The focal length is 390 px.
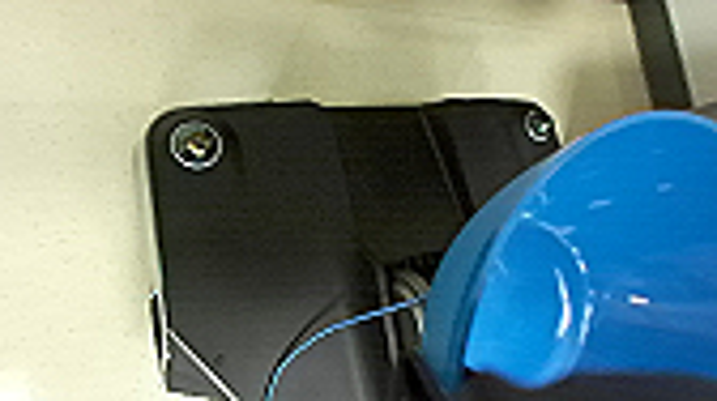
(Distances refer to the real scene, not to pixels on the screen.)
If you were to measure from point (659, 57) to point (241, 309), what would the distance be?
149.0cm

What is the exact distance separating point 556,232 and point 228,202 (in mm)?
355

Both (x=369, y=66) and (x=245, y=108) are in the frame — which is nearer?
(x=245, y=108)

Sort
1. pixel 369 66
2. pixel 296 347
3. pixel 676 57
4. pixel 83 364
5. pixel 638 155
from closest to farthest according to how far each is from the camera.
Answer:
pixel 638 155
pixel 296 347
pixel 83 364
pixel 369 66
pixel 676 57

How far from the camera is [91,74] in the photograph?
681 mm

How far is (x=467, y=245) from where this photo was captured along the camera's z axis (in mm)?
139

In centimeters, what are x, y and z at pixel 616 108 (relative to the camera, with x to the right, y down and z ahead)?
(81.1, -28.8, 121.5)

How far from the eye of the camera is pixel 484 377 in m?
0.111

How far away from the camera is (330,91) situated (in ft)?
2.788

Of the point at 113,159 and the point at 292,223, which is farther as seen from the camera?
the point at 113,159

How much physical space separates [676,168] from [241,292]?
38.3cm

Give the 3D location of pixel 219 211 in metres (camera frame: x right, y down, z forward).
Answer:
(-0.156, 0.012, 0.435)

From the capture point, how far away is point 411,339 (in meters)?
0.405

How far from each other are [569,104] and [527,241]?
114.5 cm

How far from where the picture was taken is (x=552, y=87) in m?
1.123

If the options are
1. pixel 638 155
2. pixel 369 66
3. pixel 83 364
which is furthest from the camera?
pixel 369 66

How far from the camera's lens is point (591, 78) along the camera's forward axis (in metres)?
1.195

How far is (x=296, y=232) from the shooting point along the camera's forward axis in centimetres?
45.2

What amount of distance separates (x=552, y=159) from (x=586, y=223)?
0.062 meters

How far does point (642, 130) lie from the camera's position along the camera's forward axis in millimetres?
140

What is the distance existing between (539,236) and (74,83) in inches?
31.03

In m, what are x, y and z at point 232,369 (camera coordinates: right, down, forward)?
(-0.128, 0.172, 0.394)

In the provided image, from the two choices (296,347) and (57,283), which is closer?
(296,347)
